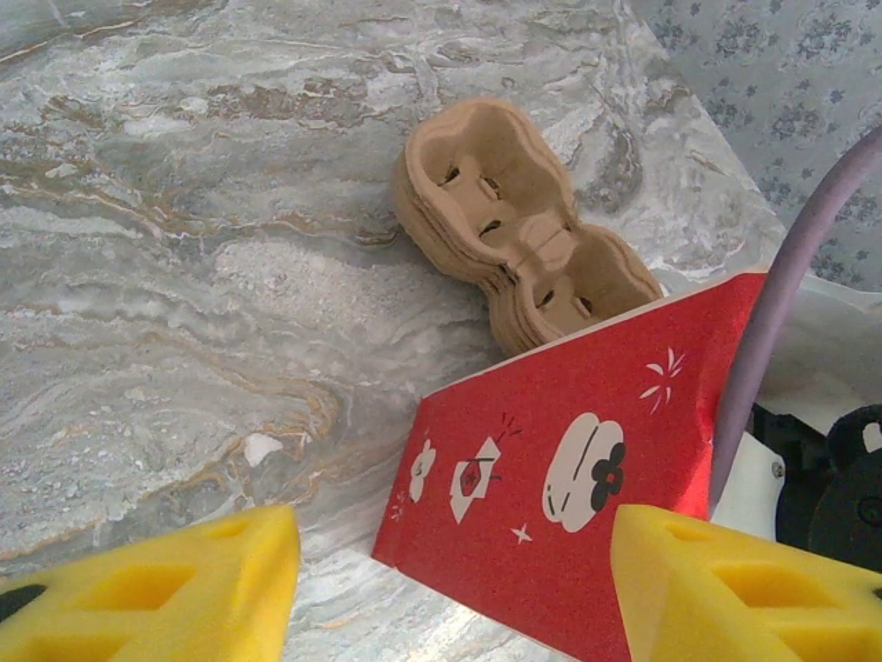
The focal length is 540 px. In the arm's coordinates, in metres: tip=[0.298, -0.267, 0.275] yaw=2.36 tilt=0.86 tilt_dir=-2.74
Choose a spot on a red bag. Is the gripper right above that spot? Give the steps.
Red bag: pixel (525, 454)
Spot straight below the gripper: (283, 521)
Error right in the image ≈ 0.074 m
Error up in the image ≈ 0.027 m
Image right, in the arm's axes = (cos(yaw), sin(yaw)) = (cos(2.36), sin(2.36)) = (-0.710, 0.704)
Image up, in the arm's axes = (-sin(yaw), cos(yaw)) = (-0.704, -0.710)
Move = error right * image right + error up * image up = 0.074 * (-0.710, 0.704) + 0.027 * (-0.704, -0.710) = (-0.072, 0.033) m
Goal = tip + move = (0.298, -0.267) + (-0.072, 0.033) = (0.226, -0.234) m
Distance to move = sqrt((-0.072)^2 + 0.033^2) = 0.079 m
Lined up (within 0.02 m)? 0.079 >= 0.02, so no
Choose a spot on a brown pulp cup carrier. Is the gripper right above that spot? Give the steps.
Brown pulp cup carrier: pixel (485, 203)
Spot straight below the gripper: (283, 521)
Error right in the image ≈ 0.116 m
Error up in the image ≈ 0.217 m
Image right, in the arm's axes = (cos(yaw), sin(yaw)) = (cos(2.36), sin(2.36)) = (-0.710, 0.704)
Image up, in the arm's axes = (-sin(yaw), cos(yaw)) = (-0.704, -0.710)
Move = error right * image right + error up * image up = 0.116 * (-0.710, 0.704) + 0.217 * (-0.704, -0.710) = (-0.235, -0.072) m
Goal = tip + move = (0.298, -0.267) + (-0.235, -0.072) = (0.063, -0.339) m
Distance to move = sqrt((-0.235)^2 + (-0.072)^2) = 0.246 m
Lined up (within 0.02 m)? 0.246 >= 0.02, so no
